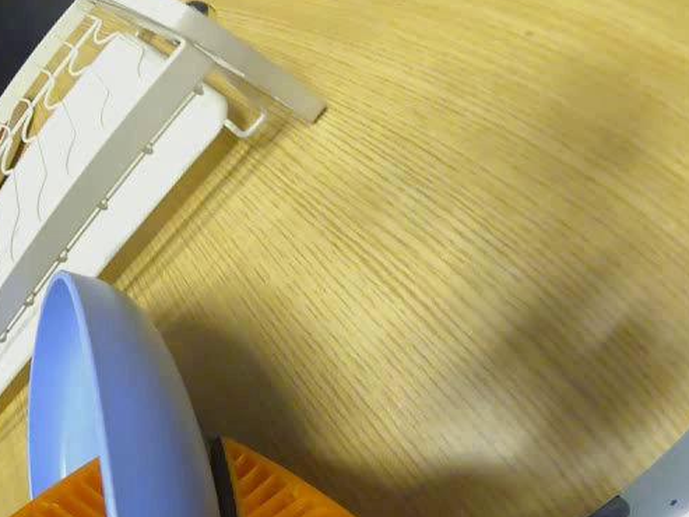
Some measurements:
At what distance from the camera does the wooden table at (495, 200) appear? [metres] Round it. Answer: 0.17 metres
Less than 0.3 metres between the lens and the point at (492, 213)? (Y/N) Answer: Y
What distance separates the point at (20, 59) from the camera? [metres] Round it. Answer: 0.54 metres
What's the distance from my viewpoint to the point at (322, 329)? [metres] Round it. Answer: 0.18 metres
